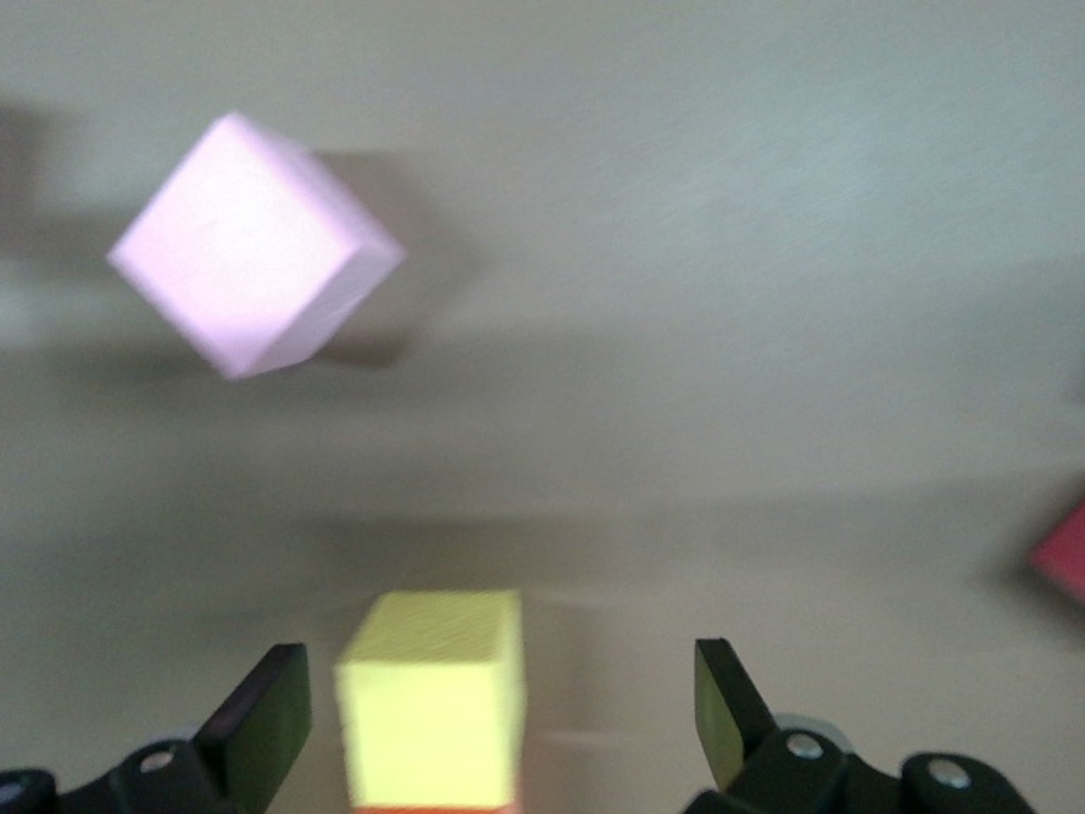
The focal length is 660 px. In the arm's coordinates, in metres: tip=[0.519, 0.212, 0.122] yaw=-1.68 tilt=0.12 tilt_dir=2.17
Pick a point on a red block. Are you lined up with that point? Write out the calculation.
Red block: pixel (1060, 558)
Spot straight below the gripper: (544, 492)
Offset right in the picture ~ 0.212 m
Offset up in the picture ~ -0.023 m
Picture right, in the arm's axes = (cos(yaw), sin(yaw)) = (cos(-1.68), sin(-1.68)) = (-0.109, -0.994)
Picture up, in the arm's axes = (-sin(yaw), cos(yaw)) = (0.994, -0.109)
Move = offset right * picture right + offset up * picture up = 0.212 * (-0.109, -0.994) + (-0.023) * (0.994, -0.109) = (-0.046, -0.208) m
Goal = tip + move = (0.519, 0.212) + (-0.046, -0.208) = (0.473, 0.004) m
Distance to move = sqrt((-0.046)**2 + (-0.208)**2) = 0.213 m
Lined up (within 0.02 m)? 0.213 >= 0.02, so no
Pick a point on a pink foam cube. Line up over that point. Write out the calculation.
Pink foam cube: pixel (255, 250)
Spot straight below the gripper: (544, 492)
Offset right in the picture ~ -0.091 m
Offset up in the picture ~ 0.102 m
Picture right, in the arm's axes = (cos(yaw), sin(yaw)) = (cos(-1.68), sin(-1.68)) = (-0.109, -0.994)
Picture up, in the arm's axes = (-sin(yaw), cos(yaw)) = (0.994, -0.109)
Move = offset right * picture right + offset up * picture up = -0.091 * (-0.109, -0.994) + 0.102 * (0.994, -0.109) = (0.111, 0.079) m
Goal = tip + move = (0.519, 0.212) + (0.111, 0.079) = (0.630, 0.291) m
Distance to move = sqrt(0.111**2 + 0.079**2) = 0.136 m
Lined up before moving (within 0.02 m)? 0.136 >= 0.02, so no
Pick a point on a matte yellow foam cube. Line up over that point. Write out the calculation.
Matte yellow foam cube: pixel (431, 694)
Spot straight below the gripper: (544, 492)
Offset right in the picture ~ -0.039 m
Offset up in the picture ~ -0.061 m
Picture right, in the arm's axes = (cos(yaw), sin(yaw)) = (cos(-1.68), sin(-1.68)) = (-0.109, -0.994)
Picture up, in the arm's axes = (-sin(yaw), cos(yaw)) = (0.994, -0.109)
Move = offset right * picture right + offset up * picture up = -0.039 * (-0.109, -0.994) + (-0.061) * (0.994, -0.109) = (-0.056, 0.045) m
Goal = tip + move = (0.519, 0.212) + (-0.056, 0.045) = (0.463, 0.257) m
Distance to move = sqrt((-0.056)**2 + 0.045**2) = 0.072 m
Lined up before moving (within 0.02 m)? 0.072 >= 0.02, so no
